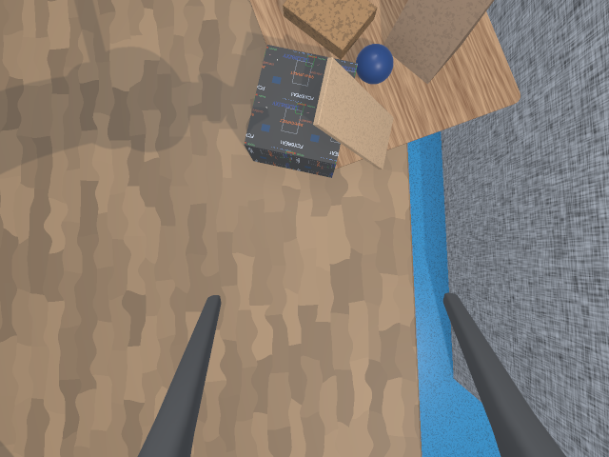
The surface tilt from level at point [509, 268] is 90°.
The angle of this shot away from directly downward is 4°.
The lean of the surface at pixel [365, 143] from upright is 36°.
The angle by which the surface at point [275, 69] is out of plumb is 90°.
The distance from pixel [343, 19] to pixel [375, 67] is 7 cm.
